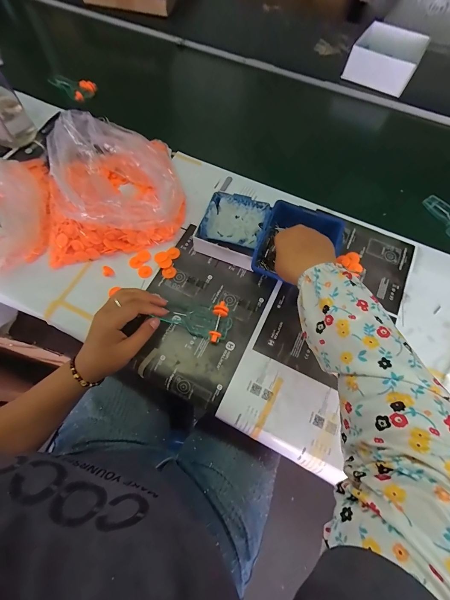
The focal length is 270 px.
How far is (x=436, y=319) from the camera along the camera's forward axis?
0.419m

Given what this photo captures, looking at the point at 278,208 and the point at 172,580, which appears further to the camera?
the point at 278,208

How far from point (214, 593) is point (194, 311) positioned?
0.990ft

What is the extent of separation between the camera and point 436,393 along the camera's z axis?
220mm

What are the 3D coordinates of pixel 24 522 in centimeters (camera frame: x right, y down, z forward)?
(-14.3, 15.9, 19.4)

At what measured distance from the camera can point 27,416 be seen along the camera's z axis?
349mm

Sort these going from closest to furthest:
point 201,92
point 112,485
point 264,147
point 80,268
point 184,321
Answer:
point 112,485 → point 184,321 → point 80,268 → point 264,147 → point 201,92

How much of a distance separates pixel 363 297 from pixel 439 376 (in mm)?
229

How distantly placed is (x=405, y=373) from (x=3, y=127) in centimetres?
77.7

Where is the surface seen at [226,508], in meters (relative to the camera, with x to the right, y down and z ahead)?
(0.003, 0.333, 0.431)

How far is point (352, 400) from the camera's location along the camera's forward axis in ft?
0.805

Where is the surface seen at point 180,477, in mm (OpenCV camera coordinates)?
(-68, 271, 413)

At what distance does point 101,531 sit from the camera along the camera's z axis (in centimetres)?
19.4

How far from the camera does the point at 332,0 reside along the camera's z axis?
118.1cm

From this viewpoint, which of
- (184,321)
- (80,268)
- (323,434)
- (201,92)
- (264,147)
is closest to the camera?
(323,434)

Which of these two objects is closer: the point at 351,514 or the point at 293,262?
the point at 351,514

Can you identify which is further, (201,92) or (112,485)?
(201,92)

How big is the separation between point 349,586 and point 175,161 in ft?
2.013

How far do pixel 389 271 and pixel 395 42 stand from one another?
2.178 feet

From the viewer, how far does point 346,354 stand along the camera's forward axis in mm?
254

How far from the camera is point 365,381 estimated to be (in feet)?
0.782

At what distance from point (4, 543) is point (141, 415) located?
0.338 m

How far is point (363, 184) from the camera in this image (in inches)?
34.11
